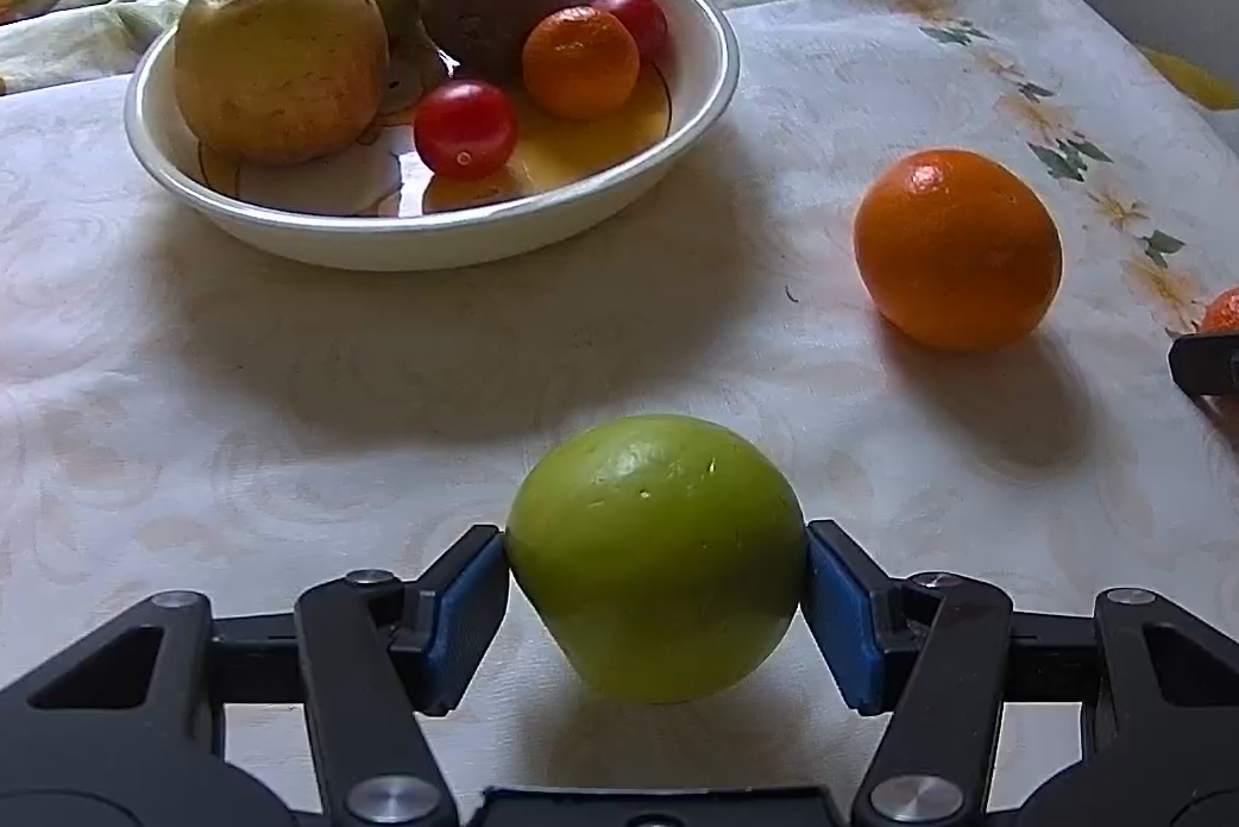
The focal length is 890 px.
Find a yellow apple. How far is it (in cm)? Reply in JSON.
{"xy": [281, 60], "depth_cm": 22.6}
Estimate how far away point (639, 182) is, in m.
0.229
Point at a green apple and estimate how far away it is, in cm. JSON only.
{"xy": [655, 553], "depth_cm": 12.3}
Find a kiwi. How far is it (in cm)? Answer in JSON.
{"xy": [495, 2], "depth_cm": 27.6}
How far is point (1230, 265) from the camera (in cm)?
27.5
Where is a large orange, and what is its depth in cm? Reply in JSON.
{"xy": [958, 250], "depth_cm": 21.4}
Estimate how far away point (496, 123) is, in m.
0.248
